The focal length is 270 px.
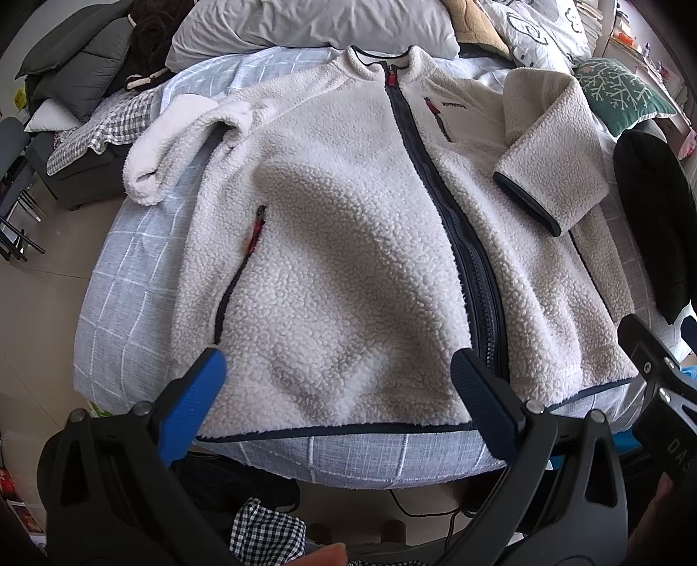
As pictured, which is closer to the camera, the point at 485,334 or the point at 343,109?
the point at 485,334

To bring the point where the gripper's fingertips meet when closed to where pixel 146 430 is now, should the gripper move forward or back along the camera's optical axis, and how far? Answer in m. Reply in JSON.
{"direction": "back", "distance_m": 0.078}

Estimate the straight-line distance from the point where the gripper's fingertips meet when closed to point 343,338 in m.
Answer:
0.05

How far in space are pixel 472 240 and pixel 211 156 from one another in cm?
33.8

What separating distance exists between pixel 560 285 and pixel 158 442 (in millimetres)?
298

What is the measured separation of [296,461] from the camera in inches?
6.82

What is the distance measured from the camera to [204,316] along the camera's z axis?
200mm

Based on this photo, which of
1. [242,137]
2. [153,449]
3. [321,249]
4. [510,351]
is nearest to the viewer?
[153,449]

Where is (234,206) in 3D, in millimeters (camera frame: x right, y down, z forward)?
(-117, -84, 274)

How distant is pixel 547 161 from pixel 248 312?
34.6 cm

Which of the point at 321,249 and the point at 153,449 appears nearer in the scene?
the point at 153,449

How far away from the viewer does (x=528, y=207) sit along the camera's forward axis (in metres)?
0.23

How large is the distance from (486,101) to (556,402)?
0.49 metres

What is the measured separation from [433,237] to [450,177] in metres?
0.11

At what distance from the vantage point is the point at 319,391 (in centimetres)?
16.9

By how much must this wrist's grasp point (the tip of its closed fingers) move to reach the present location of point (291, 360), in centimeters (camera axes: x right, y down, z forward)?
(-3.3, 1.9, 4.6)

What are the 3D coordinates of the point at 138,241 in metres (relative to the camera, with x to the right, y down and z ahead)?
(-0.272, -0.055, 0.288)

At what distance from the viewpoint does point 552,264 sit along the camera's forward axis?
0.20 meters

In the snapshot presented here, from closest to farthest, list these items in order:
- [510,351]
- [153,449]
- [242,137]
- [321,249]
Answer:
1. [153,449]
2. [510,351]
3. [321,249]
4. [242,137]

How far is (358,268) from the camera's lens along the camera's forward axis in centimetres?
20.2

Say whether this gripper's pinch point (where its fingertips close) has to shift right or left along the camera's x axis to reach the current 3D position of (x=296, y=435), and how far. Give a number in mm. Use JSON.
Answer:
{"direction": "left", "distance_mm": 30}

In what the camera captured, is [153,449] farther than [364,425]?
No

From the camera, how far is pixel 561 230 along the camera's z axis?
0.21 metres

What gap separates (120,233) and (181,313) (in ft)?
0.77

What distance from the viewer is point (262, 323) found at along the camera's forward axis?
0.620 feet

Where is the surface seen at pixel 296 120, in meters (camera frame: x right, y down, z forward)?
(-0.066, -0.245, 0.352)

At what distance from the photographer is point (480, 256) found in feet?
0.64
